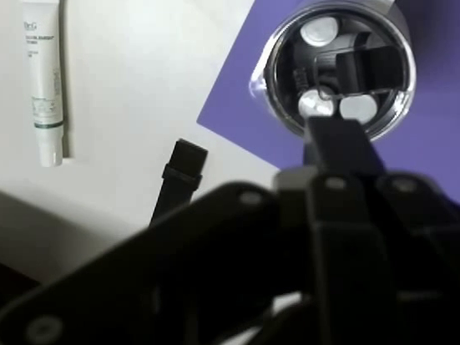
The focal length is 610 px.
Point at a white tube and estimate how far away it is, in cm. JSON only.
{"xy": [46, 71], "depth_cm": 48.5}
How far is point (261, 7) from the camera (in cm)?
44.4
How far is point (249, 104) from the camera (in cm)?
46.6
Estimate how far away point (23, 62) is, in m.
0.506
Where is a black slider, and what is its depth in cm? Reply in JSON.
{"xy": [370, 71], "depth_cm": 34.3}
